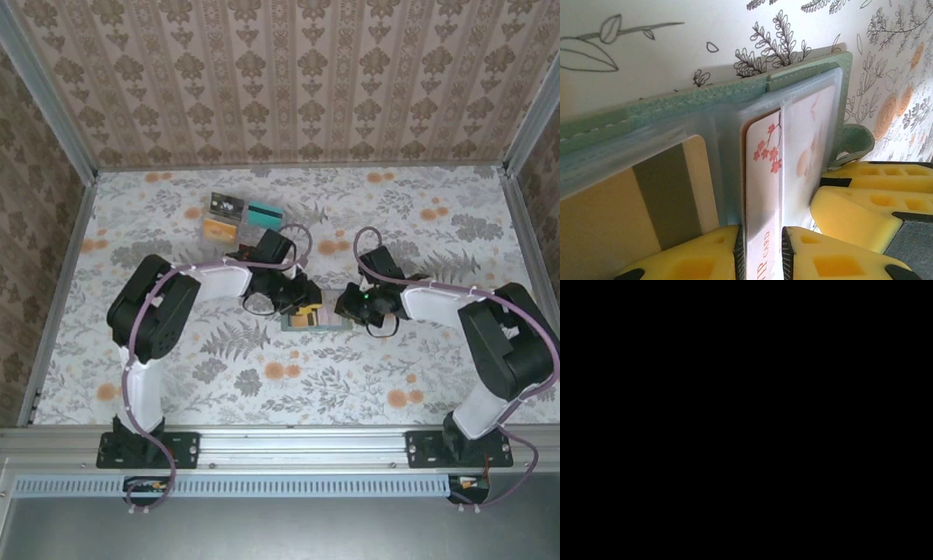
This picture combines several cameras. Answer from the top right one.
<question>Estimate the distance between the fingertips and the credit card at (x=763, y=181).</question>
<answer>22mm</answer>
